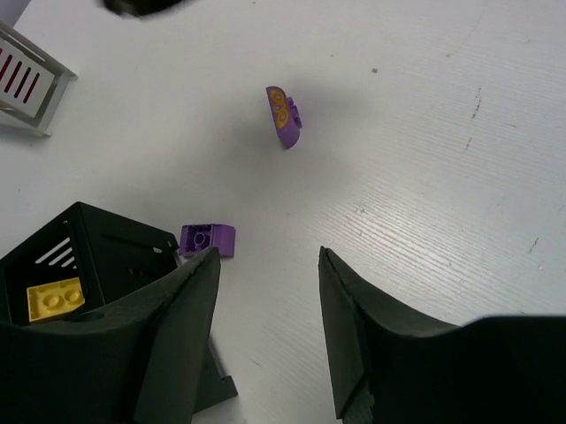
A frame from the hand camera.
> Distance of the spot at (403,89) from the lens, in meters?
Looks like 0.355 m.
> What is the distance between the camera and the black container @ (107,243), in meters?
Its depth is about 0.289 m.
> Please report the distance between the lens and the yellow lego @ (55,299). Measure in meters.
That's 0.302 m.
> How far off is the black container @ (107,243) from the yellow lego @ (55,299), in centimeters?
About 7.5 cm.
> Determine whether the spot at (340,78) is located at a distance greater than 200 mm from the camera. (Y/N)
Y
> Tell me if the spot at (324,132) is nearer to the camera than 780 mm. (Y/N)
Y
